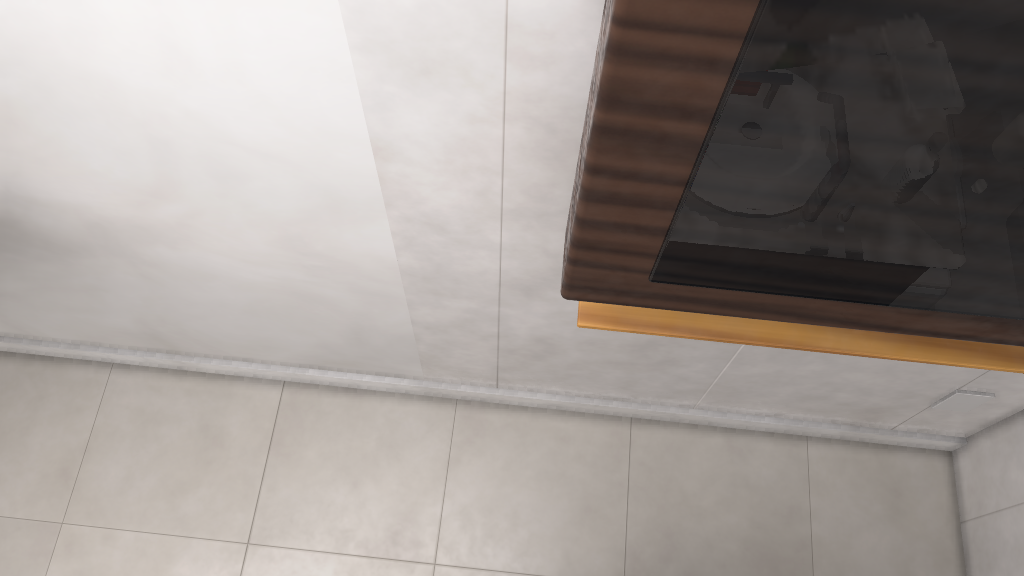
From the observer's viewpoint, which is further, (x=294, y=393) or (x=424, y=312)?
(x=294, y=393)

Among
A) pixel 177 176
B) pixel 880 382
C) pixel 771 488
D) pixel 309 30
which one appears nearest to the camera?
pixel 309 30

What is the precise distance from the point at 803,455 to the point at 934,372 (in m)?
0.610

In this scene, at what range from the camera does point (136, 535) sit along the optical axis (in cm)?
244.8

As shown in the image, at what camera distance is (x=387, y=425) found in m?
2.602

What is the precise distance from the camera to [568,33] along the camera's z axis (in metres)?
1.126

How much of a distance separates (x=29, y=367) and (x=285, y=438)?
859 millimetres

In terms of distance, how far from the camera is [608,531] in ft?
8.151

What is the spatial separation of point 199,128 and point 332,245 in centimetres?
42.7

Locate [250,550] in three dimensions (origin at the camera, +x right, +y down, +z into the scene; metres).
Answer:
(-0.760, 0.763, 2.438)

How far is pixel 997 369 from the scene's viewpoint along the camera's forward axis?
1.434 m

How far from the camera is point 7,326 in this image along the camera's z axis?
8.221 ft

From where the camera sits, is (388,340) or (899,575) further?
(899,575)

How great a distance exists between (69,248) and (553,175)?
1.204 meters

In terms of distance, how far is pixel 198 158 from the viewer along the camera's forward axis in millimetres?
1517

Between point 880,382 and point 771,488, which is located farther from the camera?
point 771,488

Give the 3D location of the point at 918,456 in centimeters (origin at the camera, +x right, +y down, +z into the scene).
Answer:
(126.0, 52.2, 260.0)

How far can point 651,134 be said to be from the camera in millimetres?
894

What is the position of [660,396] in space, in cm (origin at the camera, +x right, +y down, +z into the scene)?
(43.8, 32.0, 247.7)

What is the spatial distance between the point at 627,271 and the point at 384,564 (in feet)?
5.181

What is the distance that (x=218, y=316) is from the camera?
2.245 metres

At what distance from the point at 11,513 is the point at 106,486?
27.3 centimetres

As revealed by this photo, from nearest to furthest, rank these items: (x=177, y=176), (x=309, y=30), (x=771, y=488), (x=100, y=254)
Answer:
(x=309, y=30) → (x=177, y=176) → (x=100, y=254) → (x=771, y=488)
